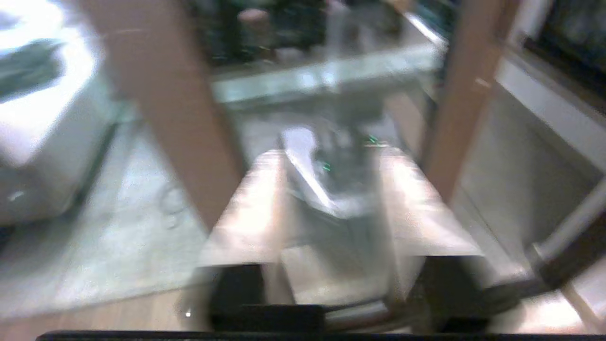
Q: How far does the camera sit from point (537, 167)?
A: 161.8 cm or so.
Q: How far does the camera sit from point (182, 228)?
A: 162.9 cm or so.
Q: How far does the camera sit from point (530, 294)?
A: 119.3 cm or so.
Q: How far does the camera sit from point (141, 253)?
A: 154.9 cm or so.
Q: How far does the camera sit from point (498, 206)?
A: 151.0 cm or so.
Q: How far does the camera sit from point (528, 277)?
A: 125.6 cm or so.
